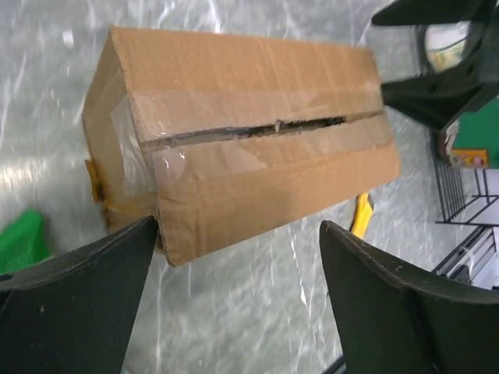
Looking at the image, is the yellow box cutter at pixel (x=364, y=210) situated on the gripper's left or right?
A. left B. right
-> B
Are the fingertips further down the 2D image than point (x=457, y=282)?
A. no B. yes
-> A
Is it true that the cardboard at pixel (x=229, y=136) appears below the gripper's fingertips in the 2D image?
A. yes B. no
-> B
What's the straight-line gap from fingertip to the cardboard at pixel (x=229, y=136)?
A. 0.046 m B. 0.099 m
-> A
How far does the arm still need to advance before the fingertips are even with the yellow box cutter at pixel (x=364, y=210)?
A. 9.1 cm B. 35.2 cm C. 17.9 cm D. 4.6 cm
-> C
